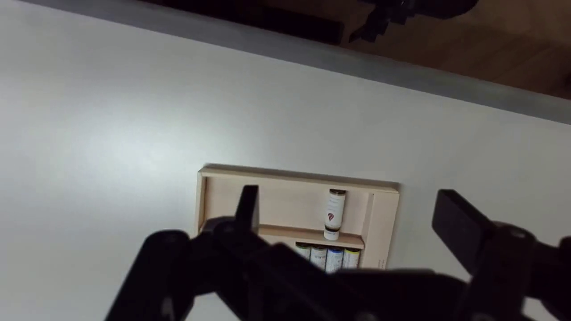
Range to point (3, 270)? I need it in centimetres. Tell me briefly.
It's about 50.5 centimeters away.
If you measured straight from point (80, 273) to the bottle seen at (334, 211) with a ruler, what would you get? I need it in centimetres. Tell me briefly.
Approximately 40.4 centimeters.
